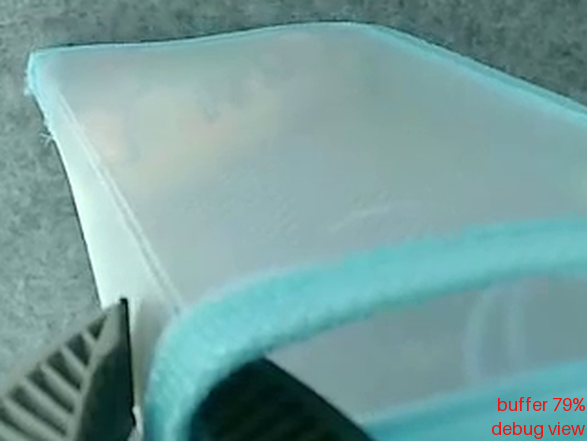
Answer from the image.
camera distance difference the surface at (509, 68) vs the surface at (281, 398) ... 0.190 metres.
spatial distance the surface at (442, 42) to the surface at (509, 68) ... 0.025 metres.
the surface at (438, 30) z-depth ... 0.298 metres.
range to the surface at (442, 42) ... 0.298 metres.
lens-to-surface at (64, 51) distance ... 0.288 metres.
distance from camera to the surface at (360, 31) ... 0.296 metres.
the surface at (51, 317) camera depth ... 0.283 metres.
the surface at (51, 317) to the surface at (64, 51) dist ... 0.094 metres.
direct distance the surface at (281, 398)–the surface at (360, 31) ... 0.210 metres.
